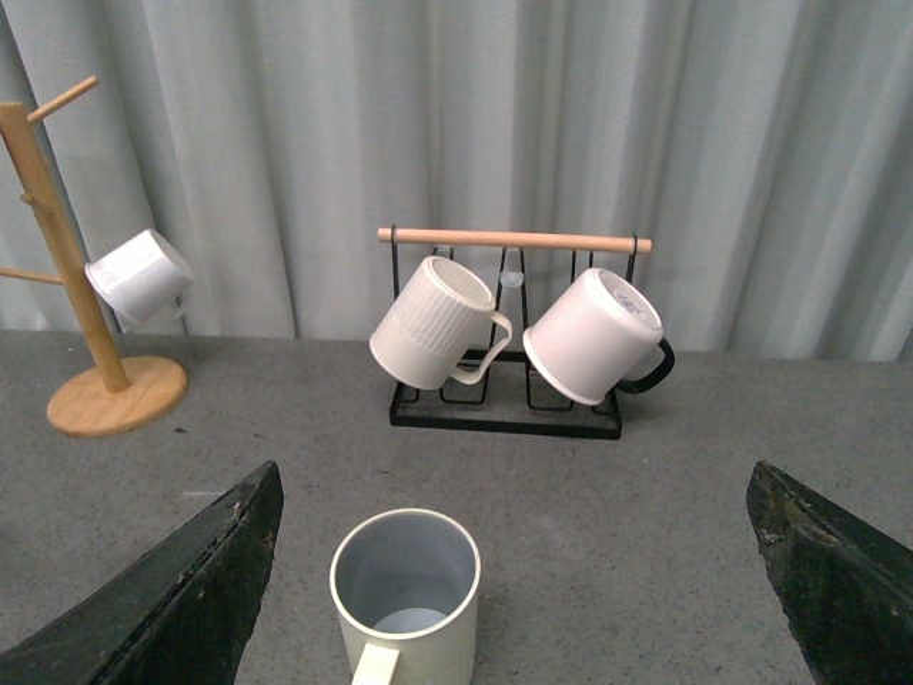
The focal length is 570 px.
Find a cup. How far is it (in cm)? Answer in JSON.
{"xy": [445, 306], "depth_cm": 47.1}
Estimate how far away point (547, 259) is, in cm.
57.1
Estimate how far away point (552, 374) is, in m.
0.48
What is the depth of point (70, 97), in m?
0.45
